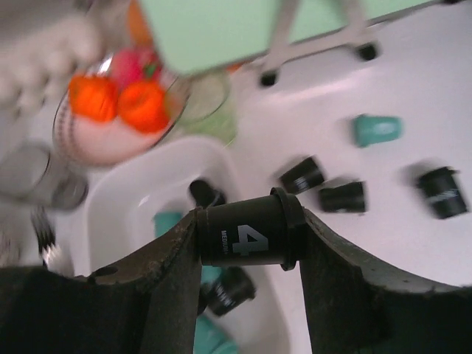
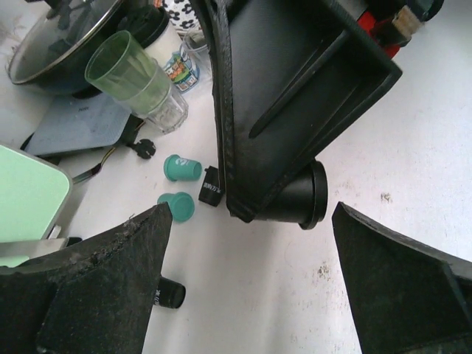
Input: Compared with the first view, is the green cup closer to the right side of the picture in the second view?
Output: No
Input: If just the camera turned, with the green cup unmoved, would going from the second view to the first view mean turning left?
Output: Yes
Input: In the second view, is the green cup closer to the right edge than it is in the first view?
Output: No
